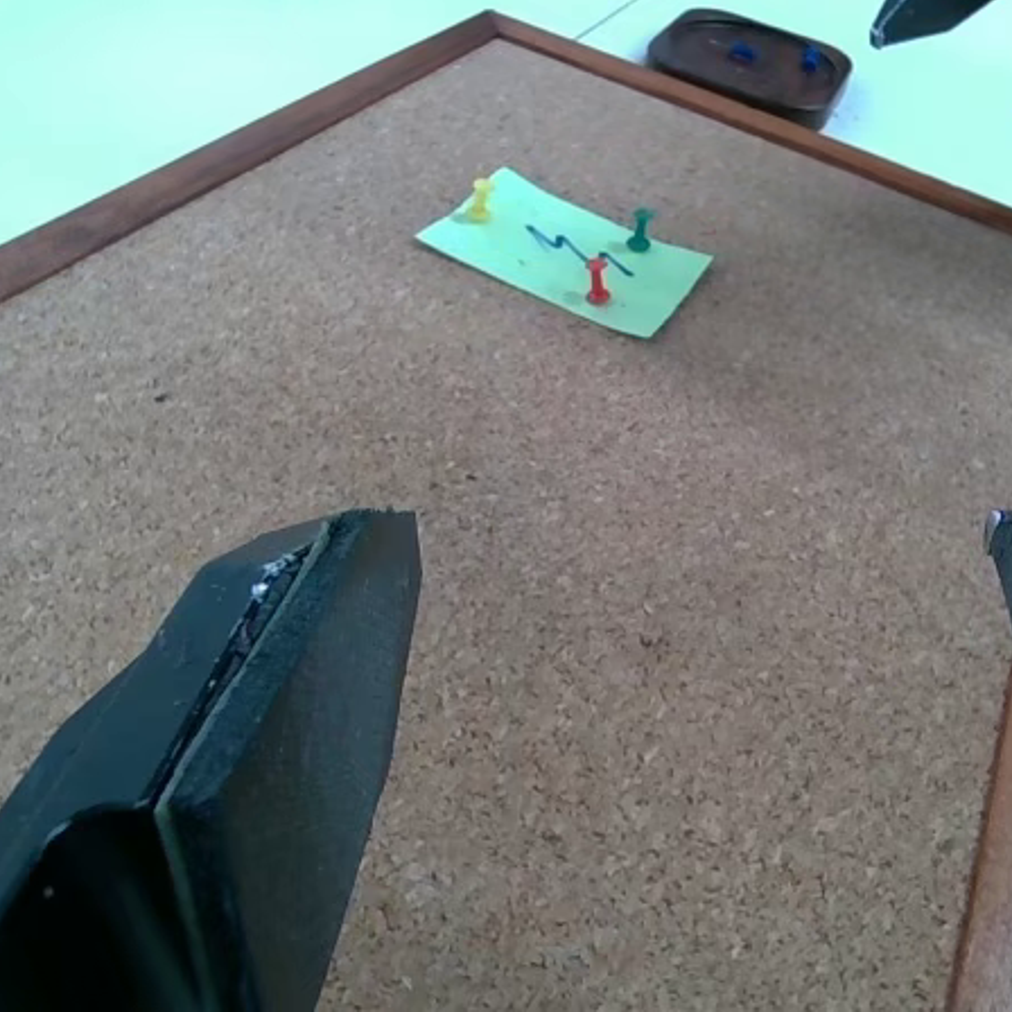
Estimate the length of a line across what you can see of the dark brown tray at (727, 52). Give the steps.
Actual size ≈ 9.1 cm
Endpoints: (664, 28), (840, 95)
Apparent size = √((840 - 664)² + (95 - 28)²) = 188 px
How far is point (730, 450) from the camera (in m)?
0.233
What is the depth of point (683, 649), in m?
0.189
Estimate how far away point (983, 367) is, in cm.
27.6
